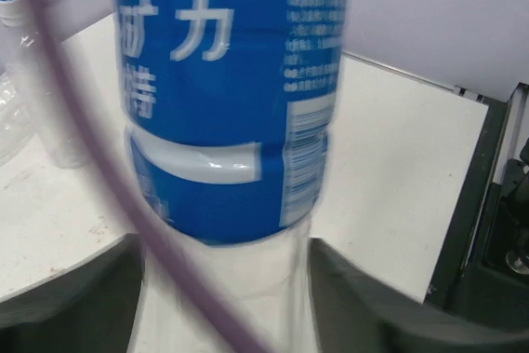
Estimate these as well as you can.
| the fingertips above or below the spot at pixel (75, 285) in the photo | Above. |
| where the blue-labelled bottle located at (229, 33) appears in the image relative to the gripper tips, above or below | Above. |
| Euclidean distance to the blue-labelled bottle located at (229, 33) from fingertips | 3 inches. |
